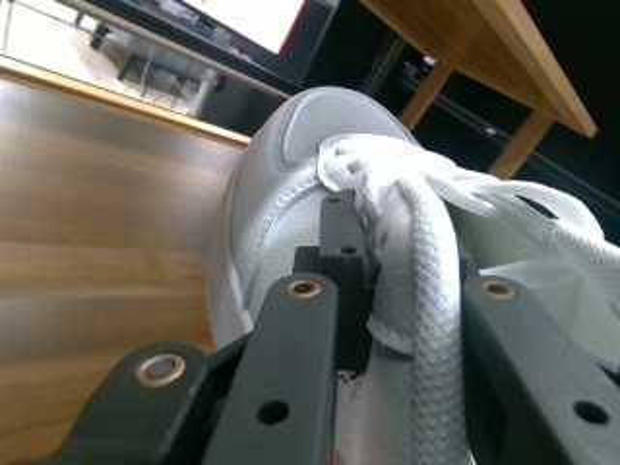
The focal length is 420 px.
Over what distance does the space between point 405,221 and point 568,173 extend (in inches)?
48.95

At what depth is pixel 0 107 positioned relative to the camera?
24.6cm

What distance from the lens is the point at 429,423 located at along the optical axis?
0.069 meters

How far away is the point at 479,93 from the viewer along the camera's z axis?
127.7cm

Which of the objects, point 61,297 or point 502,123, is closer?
point 61,297

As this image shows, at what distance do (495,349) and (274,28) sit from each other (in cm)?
184.4

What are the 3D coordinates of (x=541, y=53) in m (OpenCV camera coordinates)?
(0.138, -0.107, 0.237)

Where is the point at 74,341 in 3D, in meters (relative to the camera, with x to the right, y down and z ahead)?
(-0.192, 0.090, 0.360)

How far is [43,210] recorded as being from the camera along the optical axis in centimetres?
18.9

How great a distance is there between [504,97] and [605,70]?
0.265m

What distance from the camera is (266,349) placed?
6.2 centimetres

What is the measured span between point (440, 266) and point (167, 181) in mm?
229

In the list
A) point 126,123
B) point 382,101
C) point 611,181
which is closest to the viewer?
point 126,123

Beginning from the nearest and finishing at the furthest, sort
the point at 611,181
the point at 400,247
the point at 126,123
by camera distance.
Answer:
1. the point at 400,247
2. the point at 126,123
3. the point at 611,181

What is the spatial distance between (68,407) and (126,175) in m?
0.181

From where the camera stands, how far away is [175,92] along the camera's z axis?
83.23 inches

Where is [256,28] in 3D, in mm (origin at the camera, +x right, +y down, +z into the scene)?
(-208, -811, 1678)

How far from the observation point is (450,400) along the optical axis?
0.069 meters

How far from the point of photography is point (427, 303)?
2.93 inches

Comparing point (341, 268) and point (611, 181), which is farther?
point (611, 181)

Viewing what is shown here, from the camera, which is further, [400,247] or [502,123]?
[502,123]

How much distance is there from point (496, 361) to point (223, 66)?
1365 mm

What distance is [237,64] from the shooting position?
1.280 metres
